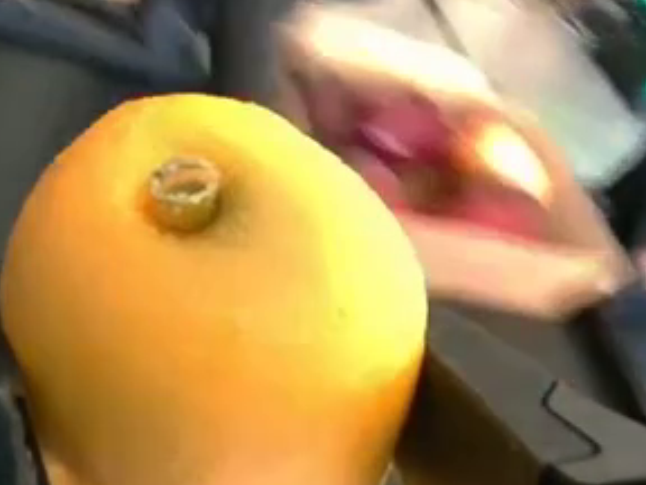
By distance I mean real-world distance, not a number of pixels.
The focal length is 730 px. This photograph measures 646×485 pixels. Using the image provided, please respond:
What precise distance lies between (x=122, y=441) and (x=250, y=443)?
0.044 feet

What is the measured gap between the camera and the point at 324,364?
7.7cm

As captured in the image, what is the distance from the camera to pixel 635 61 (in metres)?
3.638

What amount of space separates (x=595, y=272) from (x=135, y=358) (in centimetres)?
54.7

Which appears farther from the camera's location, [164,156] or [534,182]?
[534,182]

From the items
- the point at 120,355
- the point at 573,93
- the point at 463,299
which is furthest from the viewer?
the point at 573,93

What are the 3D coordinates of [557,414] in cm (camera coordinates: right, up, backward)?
(2.1, -1.6, -7.5)

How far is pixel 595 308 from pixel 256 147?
59.3 centimetres

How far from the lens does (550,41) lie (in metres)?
3.727

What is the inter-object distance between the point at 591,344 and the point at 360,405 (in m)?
0.577

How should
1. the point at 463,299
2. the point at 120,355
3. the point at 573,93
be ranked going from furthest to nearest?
the point at 573,93 → the point at 463,299 → the point at 120,355

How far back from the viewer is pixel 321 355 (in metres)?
0.077

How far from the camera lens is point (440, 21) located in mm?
3321

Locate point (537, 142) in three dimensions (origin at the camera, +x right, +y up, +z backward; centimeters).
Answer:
(18.6, 9.0, -69.7)

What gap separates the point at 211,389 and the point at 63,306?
18 millimetres

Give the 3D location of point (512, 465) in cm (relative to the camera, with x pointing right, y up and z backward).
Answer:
(1.6, -2.0, -7.1)

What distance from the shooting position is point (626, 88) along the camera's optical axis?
361.4cm

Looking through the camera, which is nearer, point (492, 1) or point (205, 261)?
point (205, 261)

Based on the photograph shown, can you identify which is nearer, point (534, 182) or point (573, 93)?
point (534, 182)

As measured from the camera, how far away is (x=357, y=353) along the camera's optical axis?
7.9 centimetres

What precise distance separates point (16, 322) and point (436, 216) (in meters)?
0.522

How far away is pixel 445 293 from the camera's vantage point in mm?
566

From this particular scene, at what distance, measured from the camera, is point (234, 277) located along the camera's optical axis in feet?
0.253
